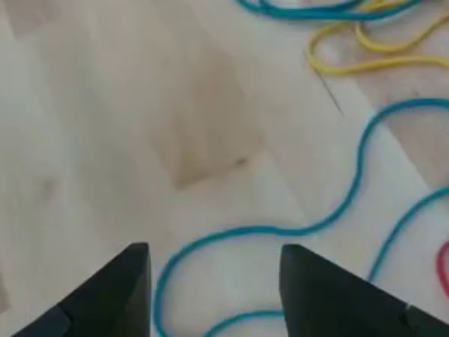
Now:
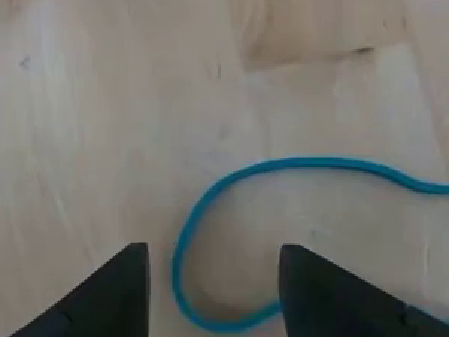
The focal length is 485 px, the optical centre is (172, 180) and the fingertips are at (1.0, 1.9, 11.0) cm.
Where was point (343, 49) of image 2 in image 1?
[228, 164]
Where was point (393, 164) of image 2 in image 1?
[273, 223]
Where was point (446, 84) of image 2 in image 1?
[295, 166]
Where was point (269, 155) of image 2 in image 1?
[198, 236]
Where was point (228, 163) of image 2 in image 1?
[175, 247]
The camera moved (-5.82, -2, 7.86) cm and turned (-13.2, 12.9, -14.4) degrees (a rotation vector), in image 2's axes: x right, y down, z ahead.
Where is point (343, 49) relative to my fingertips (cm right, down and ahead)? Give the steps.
In image 1: (228, 164)
Lens distortion: small
Corrected for the turn = (228, 164) rotated by (13.2, -12.9, 14.4) degrees = (136, 51)
Shift in x = 136 - 343 = -207 px
Pixels from centre = 136 - 172 = -36 px
Depth = (focal length · move right - pixels from centre · move ahead) / shift = (485 · (-5.82) - (-36) · 7.86) / (-207) = (-2822.7 - (-282.96)) / (-207) = -2539.74 / (-207) = 12.3 cm
Right of the camera = (x - centre x) · depth / focal length = (343 - 172) · 12.3 / 485 = 4.3 cm
Down from the camera = (y - centre y) · depth / focal length = (49 - 180) · 12.3 / 485 = -3.3 cm
From the fingertips = (right, down, depth) - fingertips = (4.3, -3.3, 12.3) - (1.0, 1.9, 11.0) = (3.3, -5.2, 1.3) cm
If I closed now, would that point be between the fingertips? no
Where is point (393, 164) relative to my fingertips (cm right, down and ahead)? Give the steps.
In image 1: (273, 223)
Lens distortion: small
Corrected for the turn = (273, 223) rotated by (13.2, -12.9, 14.4) degrees = (164, 121)
Shift in x = 164 - 393 = -229 px
Pixels from centre = 164 - 172 = -8 px
Depth = (focal length · move right - pixels from centre · move ahead) / shift = (485 · (-5.82) - (-8) · 7.86) / (-229) = (-2822.7 - (-62.88)) / (-229) = -2759.82 / (-229) = 12.1 cm
Right of the camera = (x - centre x) · depth / focal length = (393 - 172) · 12.1 / 485 = 5.5 cm
Down from the camera = (y - centre y) · depth / focal length = (164 - 180) · 12.1 / 485 = -0.4 cm
From the fingertips = (right, down, depth) - fingertips = (5.5, -0.4, 12.1) - (1.0, 1.9, 11.0) = (4.5, -2.3, 1.1) cm
If I closed now, would that point be between the fingertips? no
